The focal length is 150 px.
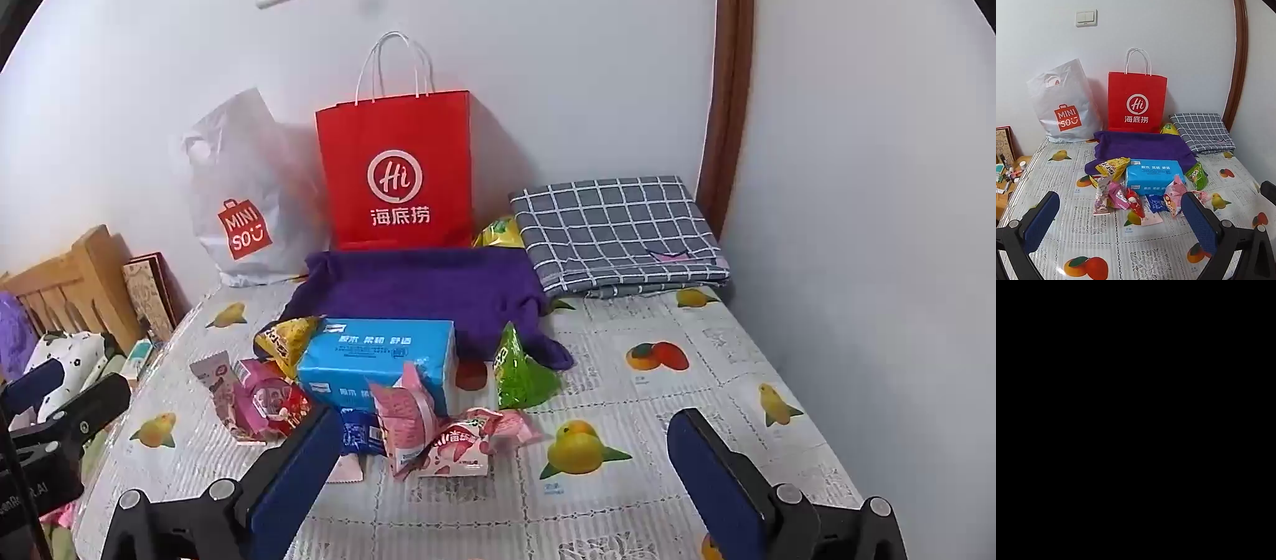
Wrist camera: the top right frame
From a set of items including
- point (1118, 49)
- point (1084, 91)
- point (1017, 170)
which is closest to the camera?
point (1084, 91)

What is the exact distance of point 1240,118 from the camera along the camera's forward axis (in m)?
0.68

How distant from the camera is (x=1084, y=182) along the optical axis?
375 mm

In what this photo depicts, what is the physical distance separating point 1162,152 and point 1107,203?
0.32m

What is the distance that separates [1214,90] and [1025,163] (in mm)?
1039

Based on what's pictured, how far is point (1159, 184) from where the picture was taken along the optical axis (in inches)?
13.65

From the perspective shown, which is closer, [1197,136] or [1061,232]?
[1061,232]

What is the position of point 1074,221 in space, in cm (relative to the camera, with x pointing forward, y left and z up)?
(26.2, 13.2, -18.0)

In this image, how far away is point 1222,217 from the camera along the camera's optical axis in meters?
0.30

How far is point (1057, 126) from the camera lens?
1.621 feet

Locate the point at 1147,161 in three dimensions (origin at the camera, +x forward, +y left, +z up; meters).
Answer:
(0.397, -0.033, -0.058)

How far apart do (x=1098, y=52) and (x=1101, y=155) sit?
1.394 ft

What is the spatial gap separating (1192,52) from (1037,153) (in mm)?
806

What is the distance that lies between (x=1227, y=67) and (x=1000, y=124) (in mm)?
1328

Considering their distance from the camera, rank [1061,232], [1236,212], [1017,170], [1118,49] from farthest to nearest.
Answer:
[1017,170] → [1118,49] → [1236,212] → [1061,232]

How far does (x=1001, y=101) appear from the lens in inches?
19.57

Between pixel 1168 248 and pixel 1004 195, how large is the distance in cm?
69.8

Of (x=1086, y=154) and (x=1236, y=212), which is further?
(x=1086, y=154)

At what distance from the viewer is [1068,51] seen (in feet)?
1.57

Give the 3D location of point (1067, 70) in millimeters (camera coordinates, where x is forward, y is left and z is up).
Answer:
(385, 207, 227)

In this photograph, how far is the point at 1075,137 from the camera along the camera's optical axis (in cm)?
54.1

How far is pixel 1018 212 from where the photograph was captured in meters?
0.24

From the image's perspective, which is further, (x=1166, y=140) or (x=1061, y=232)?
(x=1166, y=140)
